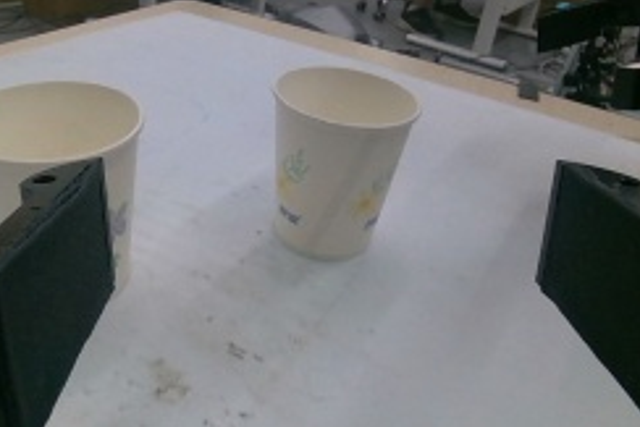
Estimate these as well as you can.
Q1. What does the flower-printed cup at (x=344, y=158) measure lengthwise in millimetres? Just the number.
A1. 98

Q2. Tell me the width of the flower-printed cup at (x=344, y=158) in the real world. [millimetres] Just the number.
A2. 57

Q3. Roughly how far is the flower-printed cup at (x=344, y=158) from the single cup at (x=45, y=127) in the actual scene in millimetres? Just the number.
A3. 133

